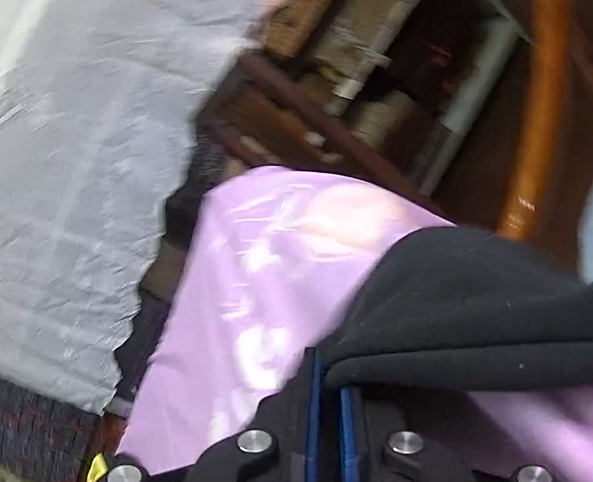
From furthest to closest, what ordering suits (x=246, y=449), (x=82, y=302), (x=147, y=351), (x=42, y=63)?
1. (x=147, y=351)
2. (x=82, y=302)
3. (x=42, y=63)
4. (x=246, y=449)

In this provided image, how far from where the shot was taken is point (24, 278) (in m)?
0.93

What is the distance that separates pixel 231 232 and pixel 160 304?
2.717ft

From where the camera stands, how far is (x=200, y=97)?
3.277 feet

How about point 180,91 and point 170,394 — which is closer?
point 170,394

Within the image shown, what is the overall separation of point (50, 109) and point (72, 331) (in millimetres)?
589

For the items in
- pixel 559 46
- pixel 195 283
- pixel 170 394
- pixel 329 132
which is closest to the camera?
pixel 559 46

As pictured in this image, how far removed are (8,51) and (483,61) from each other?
1.48 meters

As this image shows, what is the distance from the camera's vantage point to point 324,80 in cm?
104.7

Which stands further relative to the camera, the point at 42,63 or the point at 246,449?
the point at 42,63

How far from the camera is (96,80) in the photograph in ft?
2.96

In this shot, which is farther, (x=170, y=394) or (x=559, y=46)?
(x=170, y=394)

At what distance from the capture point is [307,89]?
1.05 metres

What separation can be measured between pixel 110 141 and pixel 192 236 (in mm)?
398

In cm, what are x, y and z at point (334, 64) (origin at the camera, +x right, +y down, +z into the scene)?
(9.4, -47.0, 103.0)

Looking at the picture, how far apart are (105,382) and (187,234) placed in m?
0.51

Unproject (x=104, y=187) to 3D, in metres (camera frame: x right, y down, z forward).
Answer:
(-0.493, -0.138, 0.972)

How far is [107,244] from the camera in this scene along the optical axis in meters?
1.00

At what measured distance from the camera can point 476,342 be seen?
0.322 feet

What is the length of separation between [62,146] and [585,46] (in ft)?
3.52

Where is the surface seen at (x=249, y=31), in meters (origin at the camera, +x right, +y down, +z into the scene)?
(-0.128, -0.539, 0.967)

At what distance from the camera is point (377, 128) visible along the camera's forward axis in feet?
3.91

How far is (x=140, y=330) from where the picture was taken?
46.34 inches
